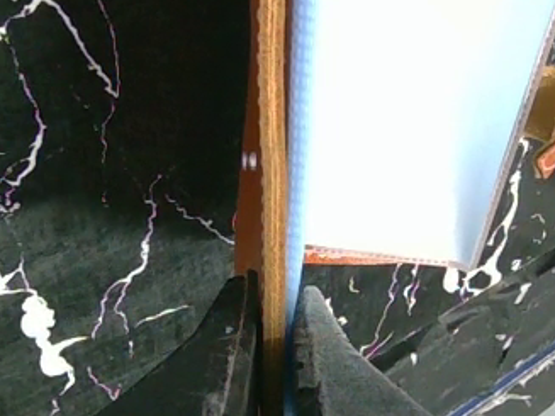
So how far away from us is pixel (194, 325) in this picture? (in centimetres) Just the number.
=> 22.2
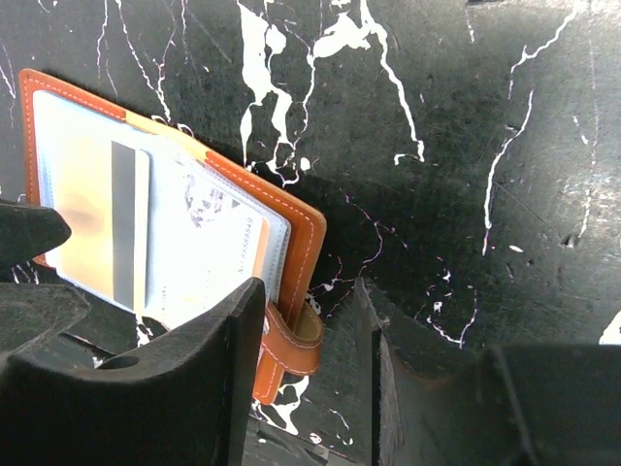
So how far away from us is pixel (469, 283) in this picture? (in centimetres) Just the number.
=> 14.9
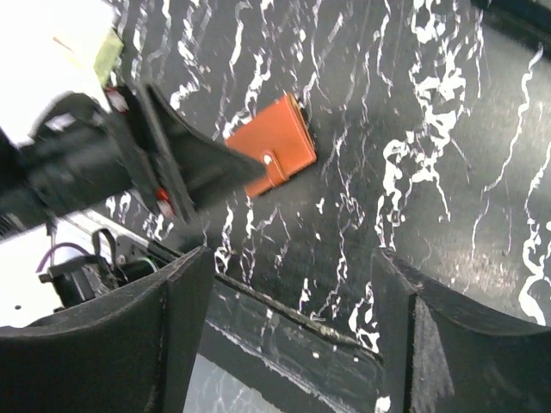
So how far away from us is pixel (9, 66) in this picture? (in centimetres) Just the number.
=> 63.4
